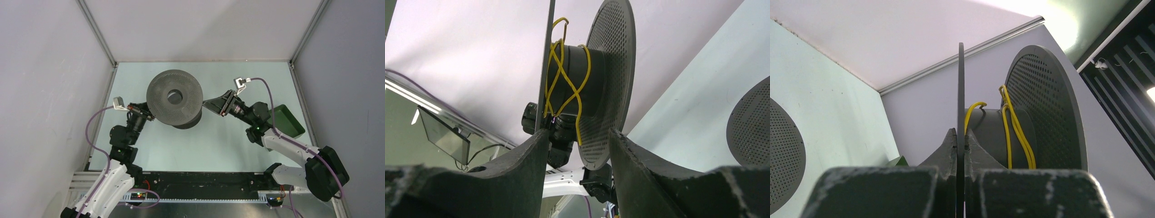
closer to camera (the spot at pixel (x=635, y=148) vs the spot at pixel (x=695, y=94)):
spot at pixel (x=635, y=148)
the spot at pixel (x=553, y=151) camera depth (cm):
43.0
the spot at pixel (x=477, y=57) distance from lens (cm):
72.0
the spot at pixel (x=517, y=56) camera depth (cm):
71.8
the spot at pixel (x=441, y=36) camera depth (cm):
69.3
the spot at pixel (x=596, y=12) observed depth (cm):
66.1
